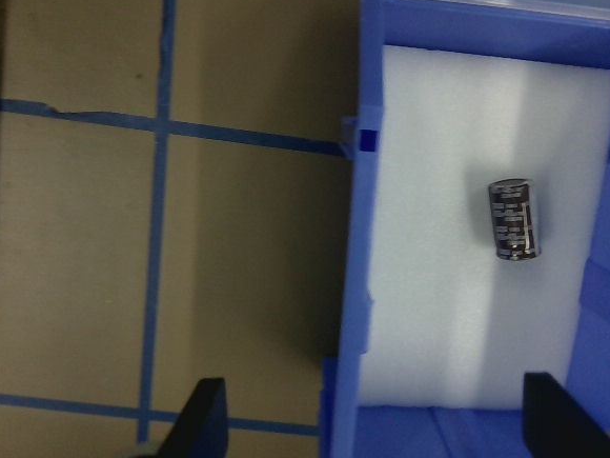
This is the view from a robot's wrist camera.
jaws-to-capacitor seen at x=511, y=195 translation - Right: 0.115 m, up: 0.048 m, forward: 0.195 m
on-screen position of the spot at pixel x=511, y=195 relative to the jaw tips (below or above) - Above
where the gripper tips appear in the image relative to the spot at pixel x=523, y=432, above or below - Above
